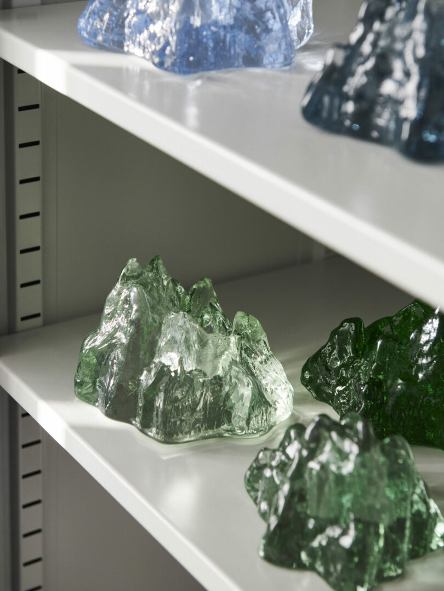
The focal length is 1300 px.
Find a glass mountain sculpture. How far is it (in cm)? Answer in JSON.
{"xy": [179, 361], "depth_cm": 84.8}
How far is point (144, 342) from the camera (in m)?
0.88
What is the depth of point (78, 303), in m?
1.04
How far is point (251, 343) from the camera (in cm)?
87.9
